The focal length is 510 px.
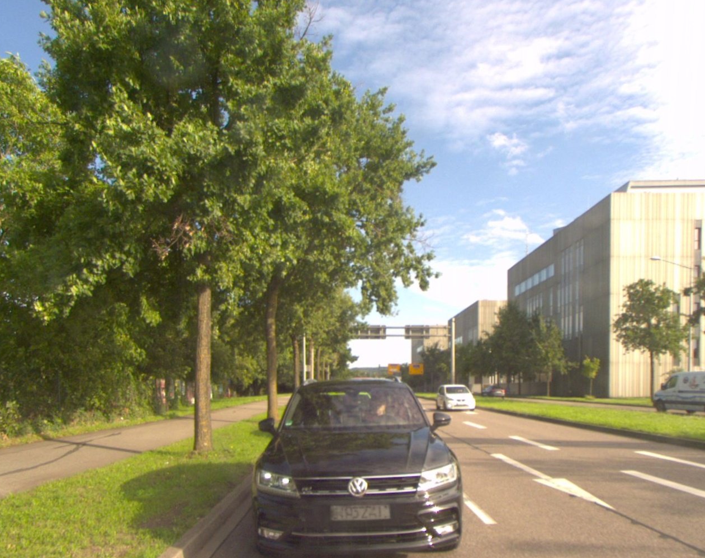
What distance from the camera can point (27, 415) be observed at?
1262 cm

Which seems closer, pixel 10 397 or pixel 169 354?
pixel 10 397

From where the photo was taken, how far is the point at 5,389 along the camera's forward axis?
11.7 meters

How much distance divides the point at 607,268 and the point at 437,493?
64.5 meters

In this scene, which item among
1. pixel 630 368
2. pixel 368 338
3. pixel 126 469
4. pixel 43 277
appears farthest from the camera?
pixel 630 368

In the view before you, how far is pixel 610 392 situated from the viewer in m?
57.7

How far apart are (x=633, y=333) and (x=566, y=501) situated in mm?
36051

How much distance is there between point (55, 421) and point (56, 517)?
8687 millimetres

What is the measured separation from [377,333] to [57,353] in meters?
33.5

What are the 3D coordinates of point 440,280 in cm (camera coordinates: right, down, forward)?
(288, 13, 1741)

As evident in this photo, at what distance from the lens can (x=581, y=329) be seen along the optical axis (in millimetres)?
66855

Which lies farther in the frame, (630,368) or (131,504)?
(630,368)

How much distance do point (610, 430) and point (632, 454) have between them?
413cm

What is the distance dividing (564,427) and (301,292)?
38.6ft

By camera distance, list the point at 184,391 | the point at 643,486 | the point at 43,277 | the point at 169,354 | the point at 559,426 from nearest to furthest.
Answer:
the point at 643,486 < the point at 43,277 < the point at 559,426 < the point at 169,354 < the point at 184,391

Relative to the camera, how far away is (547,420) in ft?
62.5

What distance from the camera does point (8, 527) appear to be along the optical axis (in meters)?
5.22

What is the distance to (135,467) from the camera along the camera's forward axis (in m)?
9.11

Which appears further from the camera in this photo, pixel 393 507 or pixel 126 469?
pixel 126 469

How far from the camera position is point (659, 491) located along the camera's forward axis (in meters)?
7.07

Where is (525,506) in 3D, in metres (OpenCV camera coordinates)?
(2.31, 2.99, 6.34)

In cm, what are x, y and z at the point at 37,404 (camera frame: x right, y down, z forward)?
(-826, 321, 1274)

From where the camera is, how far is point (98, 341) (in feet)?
52.9
